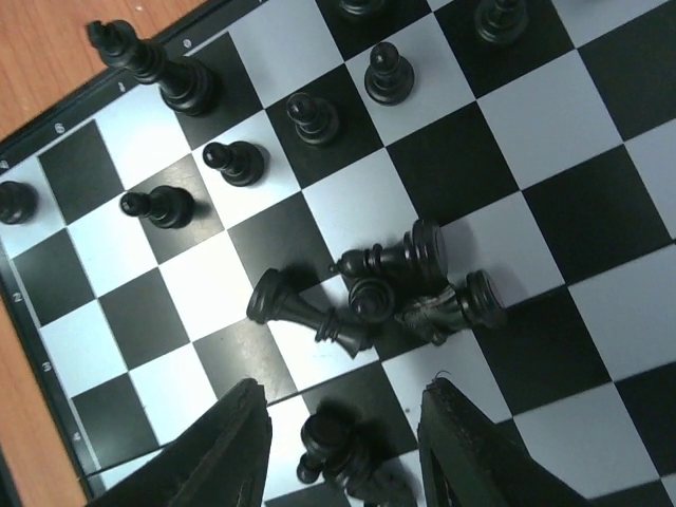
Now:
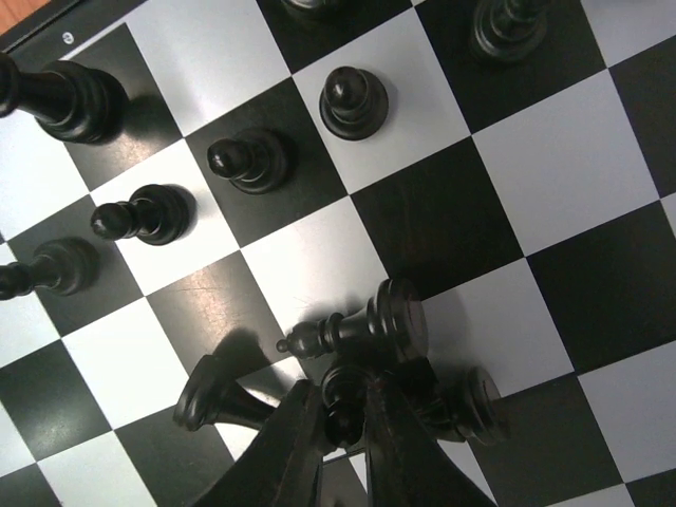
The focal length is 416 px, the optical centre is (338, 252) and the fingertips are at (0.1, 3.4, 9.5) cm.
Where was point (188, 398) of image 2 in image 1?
[258, 296]
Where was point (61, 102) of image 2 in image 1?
[183, 82]
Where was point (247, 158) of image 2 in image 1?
[314, 109]
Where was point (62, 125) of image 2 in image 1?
[180, 98]
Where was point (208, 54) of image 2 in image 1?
[285, 50]
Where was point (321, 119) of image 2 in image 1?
[365, 90]
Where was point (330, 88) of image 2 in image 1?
[373, 57]
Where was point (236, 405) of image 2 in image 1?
[292, 306]
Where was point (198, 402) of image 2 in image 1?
[265, 300]
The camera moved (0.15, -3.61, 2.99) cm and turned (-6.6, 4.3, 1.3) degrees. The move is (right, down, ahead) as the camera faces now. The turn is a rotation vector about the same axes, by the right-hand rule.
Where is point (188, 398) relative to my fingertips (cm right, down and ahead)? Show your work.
Same point in image 1: (258, 296)
Lens distortion: small
Without the rotation = (258, 296) rotated by (6.6, -4.3, -1.3) degrees = (226, 250)
Shift in y = 250 - 398 = -148 px
Pixels from centre = 250 - 252 = -2 px
Depth = (focal length * move down - pixels from centre * move ahead) / shift = (416 * (-3.61) - (-2) * 2.99) / (-148) = (-1501.76 - (-5.98)) / (-148) = -1495.78 / (-148) = 10.1 cm
Right of the camera = (x - centre x) * depth / focal length = (188 - 338) * 10.1 / 416 = -3.6 cm
Down from the camera = (y - centre y) * depth / focal length = (398 - 252) * 10.1 / 416 = 3.5 cm
Offset = (right, down, depth) - fingertips = (-3.6, 3.5, 10.1) - (0.1, 3.4, 9.5) = (-3.7, 0.1, 0.6) cm
Would closing now pinch that exact spot? maybe
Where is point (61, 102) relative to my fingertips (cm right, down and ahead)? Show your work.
Same point in image 1: (183, 82)
Lens distortion: small
Without the rotation = (183, 82) rotated by (6.6, -4.3, -1.3) degrees = (131, 20)
Shift in y = 20 - 102 = -82 px
Pixels from centre = 20 - 252 = -232 px
Depth = (focal length * move down - pixels from centre * move ahead) / shift = (416 * (-3.61) - (-232) * 2.99) / (-82) = (-1501.76 - (-693.68)) / (-82) = -808.08 / (-82) = 9.9 cm
Right of the camera = (x - centre x) * depth / focal length = (61 - 338) * 9.9 / 416 = -6.6 cm
Down from the camera = (y - centre y) * depth / focal length = (102 - 252) * 9.9 / 416 = -3.6 cm
Offset = (right, down, depth) - fingertips = (-6.6, -3.6, 9.9) - (0.1, 3.4, 9.5) = (-6.7, -7.0, 0.4) cm
Would closing now pinch that exact spot? no
